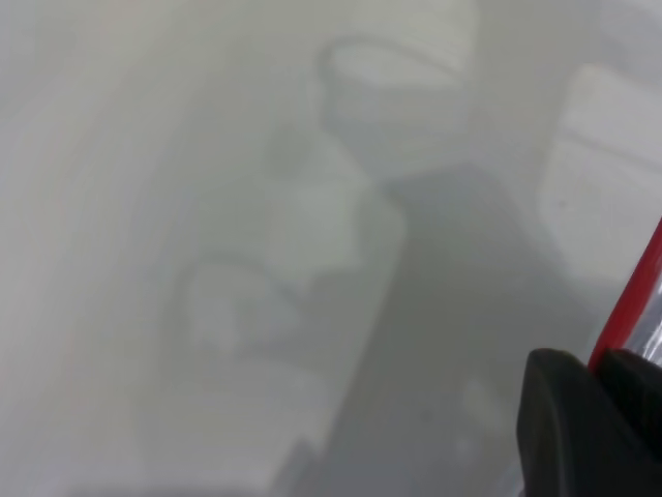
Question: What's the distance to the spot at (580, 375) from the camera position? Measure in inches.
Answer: It's roughly 4.5 inches from the lens.

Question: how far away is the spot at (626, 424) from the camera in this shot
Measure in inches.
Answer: That's 3.9 inches.

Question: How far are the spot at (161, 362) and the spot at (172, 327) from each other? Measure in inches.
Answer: Roughly 0.6 inches in a straight line.

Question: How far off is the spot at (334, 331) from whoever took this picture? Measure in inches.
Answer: About 10.8 inches from the camera.

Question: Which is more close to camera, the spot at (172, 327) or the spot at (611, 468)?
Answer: The spot at (611, 468) is closest.

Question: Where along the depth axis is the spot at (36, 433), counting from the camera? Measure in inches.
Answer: About 9.3 inches.

